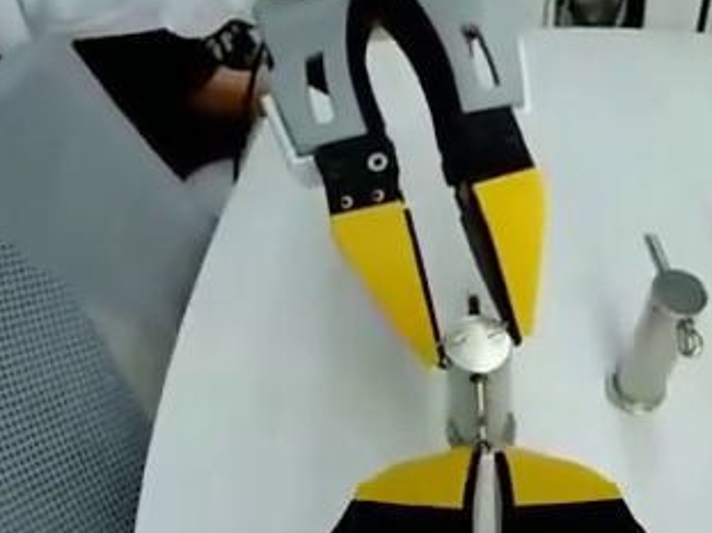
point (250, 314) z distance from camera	246 mm
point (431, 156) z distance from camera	312 mm
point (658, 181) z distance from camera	253 mm
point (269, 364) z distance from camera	223 mm
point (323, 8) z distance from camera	145 mm
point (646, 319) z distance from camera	137 mm
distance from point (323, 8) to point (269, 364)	153 mm
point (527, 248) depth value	129 mm
